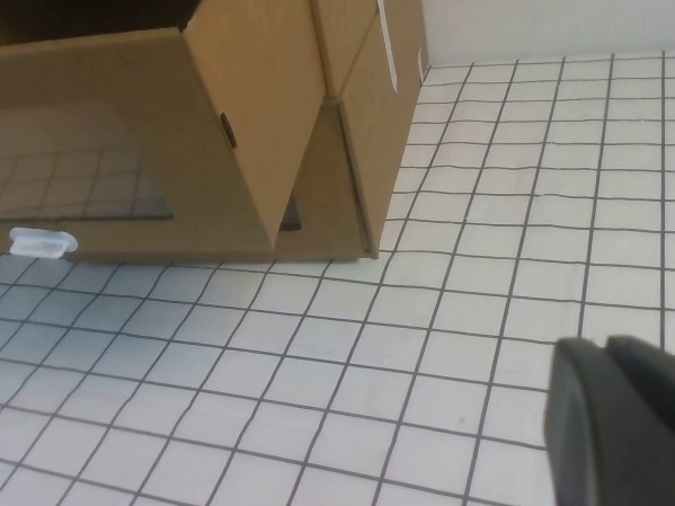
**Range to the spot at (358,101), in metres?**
~0.492 m

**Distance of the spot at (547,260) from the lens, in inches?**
~19.6 in

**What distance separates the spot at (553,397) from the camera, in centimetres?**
~11.5 cm

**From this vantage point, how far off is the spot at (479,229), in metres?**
~0.544 m

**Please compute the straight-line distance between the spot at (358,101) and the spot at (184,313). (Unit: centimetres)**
~21.4 cm

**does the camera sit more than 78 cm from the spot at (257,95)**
no

